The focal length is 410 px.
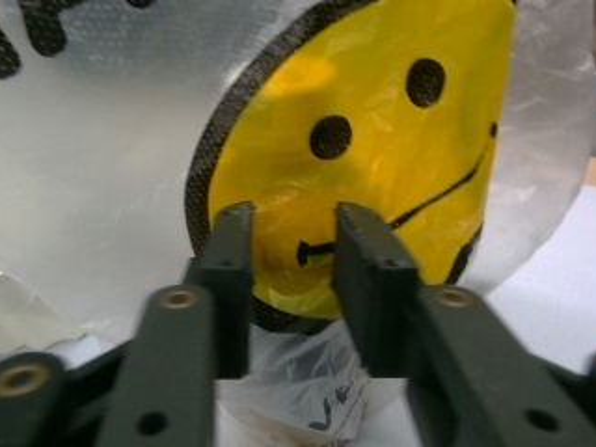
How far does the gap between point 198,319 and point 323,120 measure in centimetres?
7.0

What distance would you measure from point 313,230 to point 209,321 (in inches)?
2.21

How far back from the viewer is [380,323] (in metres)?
0.078

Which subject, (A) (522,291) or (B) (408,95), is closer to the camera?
(B) (408,95)

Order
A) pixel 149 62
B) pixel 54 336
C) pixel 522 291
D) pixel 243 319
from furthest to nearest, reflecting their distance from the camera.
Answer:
pixel 522 291, pixel 54 336, pixel 149 62, pixel 243 319

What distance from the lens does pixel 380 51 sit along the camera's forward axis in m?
0.109

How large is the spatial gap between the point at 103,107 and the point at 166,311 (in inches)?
2.84

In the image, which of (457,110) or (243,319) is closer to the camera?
(243,319)

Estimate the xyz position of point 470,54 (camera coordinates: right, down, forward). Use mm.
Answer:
(48, -47, 115)

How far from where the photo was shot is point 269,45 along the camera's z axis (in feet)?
0.343

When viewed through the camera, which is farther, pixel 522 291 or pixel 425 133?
pixel 522 291

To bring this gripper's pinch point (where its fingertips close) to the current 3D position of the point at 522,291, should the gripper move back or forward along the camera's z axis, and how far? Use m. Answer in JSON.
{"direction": "forward", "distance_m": 0.150}

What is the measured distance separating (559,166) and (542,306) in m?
0.106

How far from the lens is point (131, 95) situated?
0.109m

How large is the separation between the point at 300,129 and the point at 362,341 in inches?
2.34

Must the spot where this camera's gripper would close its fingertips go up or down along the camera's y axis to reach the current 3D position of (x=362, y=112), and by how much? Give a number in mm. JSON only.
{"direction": "up", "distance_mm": 38}

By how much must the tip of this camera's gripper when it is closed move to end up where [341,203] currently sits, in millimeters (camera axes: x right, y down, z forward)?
(11, -12, 3)

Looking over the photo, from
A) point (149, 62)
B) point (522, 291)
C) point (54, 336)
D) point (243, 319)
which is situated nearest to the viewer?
point (243, 319)

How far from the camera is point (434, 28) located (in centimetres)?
11.1

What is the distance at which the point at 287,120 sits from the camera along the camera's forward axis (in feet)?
0.361

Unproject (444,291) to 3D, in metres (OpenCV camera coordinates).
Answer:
(0.026, 0.012, 0.074)

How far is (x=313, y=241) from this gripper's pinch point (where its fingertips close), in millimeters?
3

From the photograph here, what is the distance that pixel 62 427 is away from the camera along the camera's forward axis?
0.172ft

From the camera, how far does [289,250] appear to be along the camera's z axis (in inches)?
4.37

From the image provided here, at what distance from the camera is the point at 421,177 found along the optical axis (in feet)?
0.415

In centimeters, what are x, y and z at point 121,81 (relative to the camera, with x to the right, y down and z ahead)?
(-4.8, -3.9, 10.7)

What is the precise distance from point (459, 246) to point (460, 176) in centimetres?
2.2
